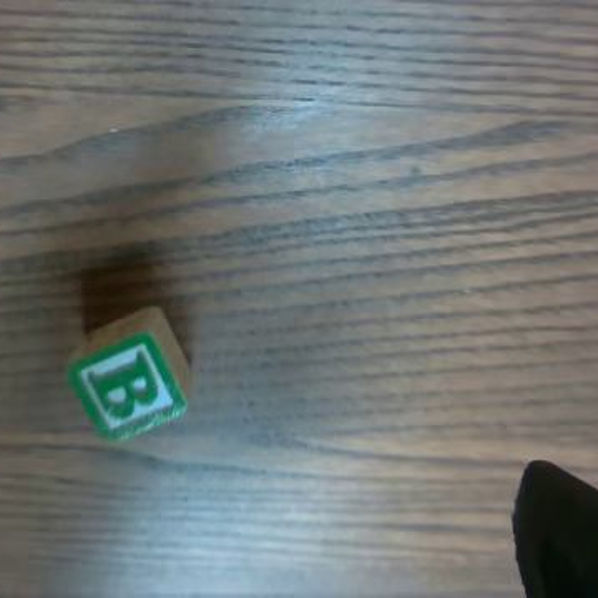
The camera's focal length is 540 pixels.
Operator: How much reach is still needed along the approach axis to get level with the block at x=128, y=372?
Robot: Looks like 68 mm.
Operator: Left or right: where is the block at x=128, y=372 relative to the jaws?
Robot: Easy: left.
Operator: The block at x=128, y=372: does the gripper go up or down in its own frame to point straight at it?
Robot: It's down.
